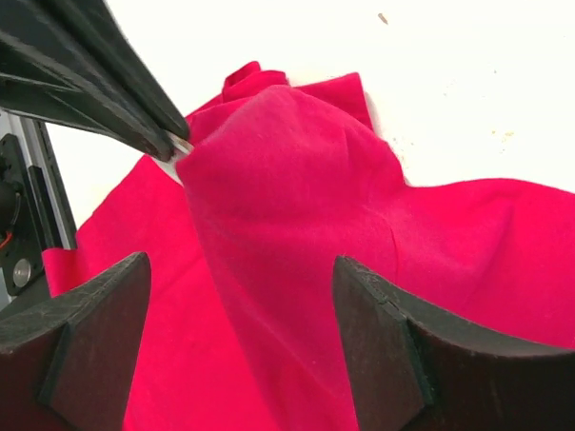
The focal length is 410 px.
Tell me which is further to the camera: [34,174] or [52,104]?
[34,174]

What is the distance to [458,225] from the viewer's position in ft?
0.860

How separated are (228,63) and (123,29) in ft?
0.531

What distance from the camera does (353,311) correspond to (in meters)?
0.122

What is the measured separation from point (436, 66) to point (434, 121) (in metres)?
0.040

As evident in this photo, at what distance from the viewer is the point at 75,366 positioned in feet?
0.261

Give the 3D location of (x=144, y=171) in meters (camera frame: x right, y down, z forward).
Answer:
(-0.136, -0.041, 0.380)

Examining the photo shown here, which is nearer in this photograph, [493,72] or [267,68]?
[493,72]

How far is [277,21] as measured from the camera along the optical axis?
353mm

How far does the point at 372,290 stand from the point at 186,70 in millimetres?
342

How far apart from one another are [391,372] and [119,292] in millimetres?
71

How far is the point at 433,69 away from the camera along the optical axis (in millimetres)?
291

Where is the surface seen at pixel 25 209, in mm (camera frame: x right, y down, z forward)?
(-293, -6, 434)

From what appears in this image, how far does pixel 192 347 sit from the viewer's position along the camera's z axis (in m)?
0.327

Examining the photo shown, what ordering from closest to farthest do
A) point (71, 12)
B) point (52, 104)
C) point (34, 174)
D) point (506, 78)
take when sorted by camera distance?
point (71, 12) < point (52, 104) < point (506, 78) < point (34, 174)

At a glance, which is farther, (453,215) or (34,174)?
(34,174)

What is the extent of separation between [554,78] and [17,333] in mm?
300

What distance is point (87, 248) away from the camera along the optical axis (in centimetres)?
39.4

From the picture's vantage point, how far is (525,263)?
0.812ft

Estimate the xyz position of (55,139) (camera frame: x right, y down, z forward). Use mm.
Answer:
(-270, -89, 455)

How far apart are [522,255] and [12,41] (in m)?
0.264

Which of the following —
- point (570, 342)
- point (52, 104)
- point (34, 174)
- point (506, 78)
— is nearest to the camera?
point (52, 104)

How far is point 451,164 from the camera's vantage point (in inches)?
10.84
